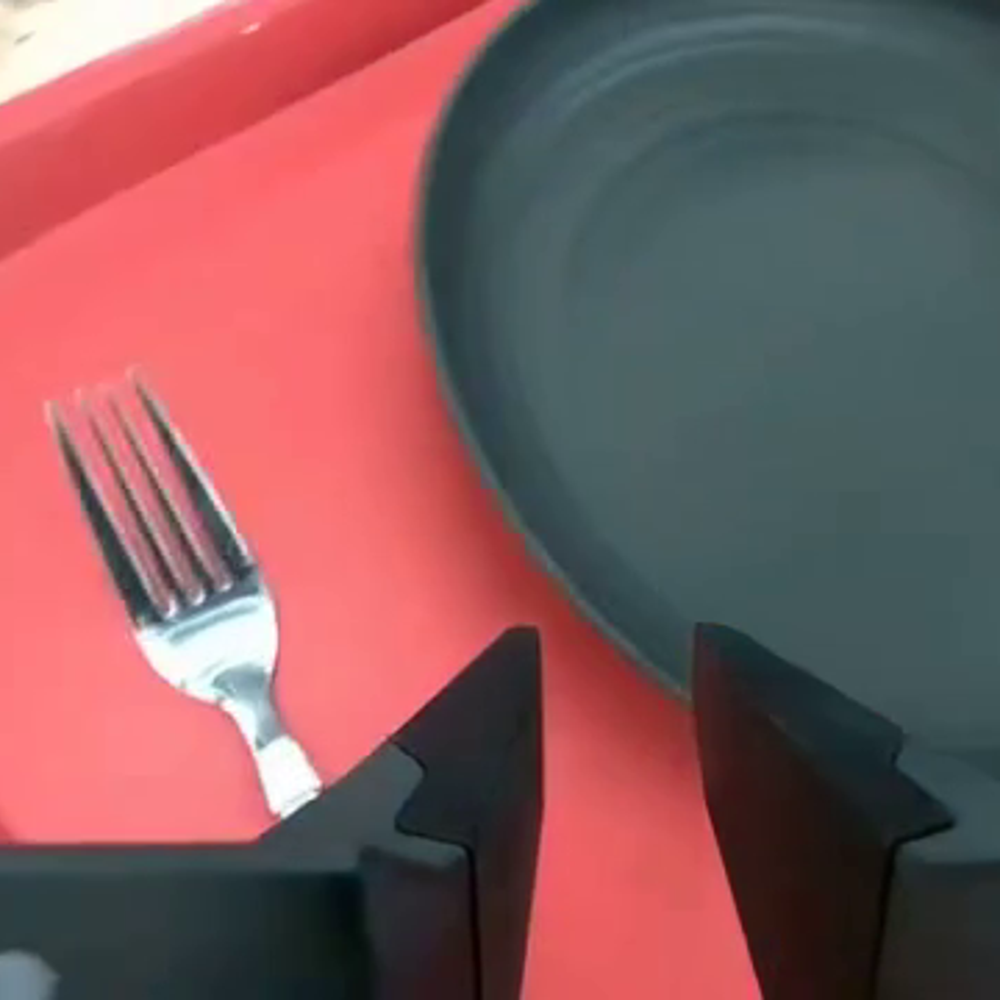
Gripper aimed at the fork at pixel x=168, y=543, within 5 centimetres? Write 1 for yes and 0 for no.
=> 0
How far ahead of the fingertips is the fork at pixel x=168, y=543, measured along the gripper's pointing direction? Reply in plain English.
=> Along the tool axis, the fork at pixel x=168, y=543 sits beyond the tool tip by 8.1 centimetres.
